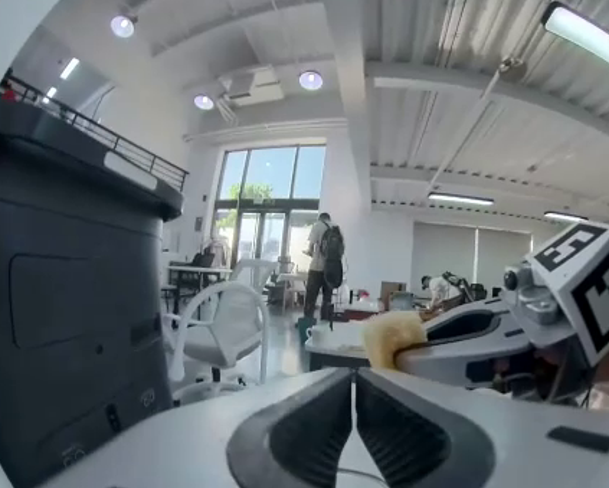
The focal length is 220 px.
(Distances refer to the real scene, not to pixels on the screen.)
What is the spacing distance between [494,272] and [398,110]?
14.454 feet

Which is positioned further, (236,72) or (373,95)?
(236,72)

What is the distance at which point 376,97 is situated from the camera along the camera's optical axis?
6.099 ft

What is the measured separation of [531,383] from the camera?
77mm

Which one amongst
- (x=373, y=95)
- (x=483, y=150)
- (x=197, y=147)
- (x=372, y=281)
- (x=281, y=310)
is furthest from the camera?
(x=197, y=147)

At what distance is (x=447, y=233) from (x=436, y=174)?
212.0 centimetres

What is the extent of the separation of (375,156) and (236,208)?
13.542 ft

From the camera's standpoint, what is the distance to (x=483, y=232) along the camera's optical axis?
399.2cm

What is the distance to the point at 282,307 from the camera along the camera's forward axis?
4035 millimetres

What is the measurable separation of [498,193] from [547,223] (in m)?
2.973

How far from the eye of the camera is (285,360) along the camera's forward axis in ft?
6.980

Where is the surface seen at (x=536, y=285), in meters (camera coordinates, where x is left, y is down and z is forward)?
(-0.171, 0.030, 0.103)

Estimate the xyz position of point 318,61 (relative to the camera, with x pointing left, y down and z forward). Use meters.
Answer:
(-0.130, -3.618, 3.611)

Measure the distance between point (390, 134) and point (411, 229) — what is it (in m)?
2.640

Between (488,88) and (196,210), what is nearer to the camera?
(488,88)

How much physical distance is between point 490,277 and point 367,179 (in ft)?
12.305

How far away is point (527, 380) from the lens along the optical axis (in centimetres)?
7.9

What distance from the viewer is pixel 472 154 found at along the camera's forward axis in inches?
89.02

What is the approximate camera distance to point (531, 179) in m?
2.207

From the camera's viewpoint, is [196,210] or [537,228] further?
[196,210]

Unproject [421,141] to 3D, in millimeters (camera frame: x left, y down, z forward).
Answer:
(-1439, -1349, 2375)

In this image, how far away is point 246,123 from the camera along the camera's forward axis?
534.8 centimetres

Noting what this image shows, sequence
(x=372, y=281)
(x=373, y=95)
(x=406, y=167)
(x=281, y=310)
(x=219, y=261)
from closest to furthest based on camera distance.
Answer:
(x=373, y=95)
(x=406, y=167)
(x=281, y=310)
(x=372, y=281)
(x=219, y=261)
